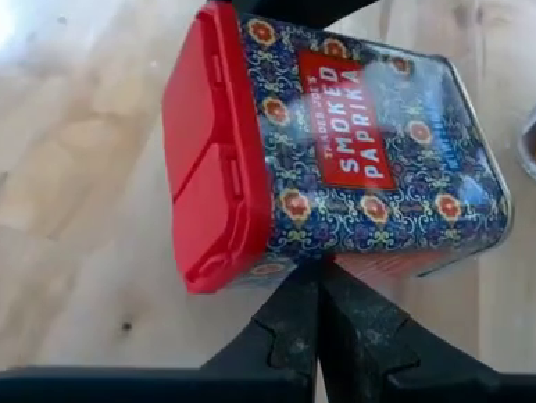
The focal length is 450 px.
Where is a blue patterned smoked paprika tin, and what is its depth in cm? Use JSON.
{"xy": [378, 157], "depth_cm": 11.0}
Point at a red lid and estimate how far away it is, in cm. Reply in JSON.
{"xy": [217, 157], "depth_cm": 10.3}
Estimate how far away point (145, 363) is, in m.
0.135
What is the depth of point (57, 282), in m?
0.146
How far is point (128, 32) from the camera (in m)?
0.210
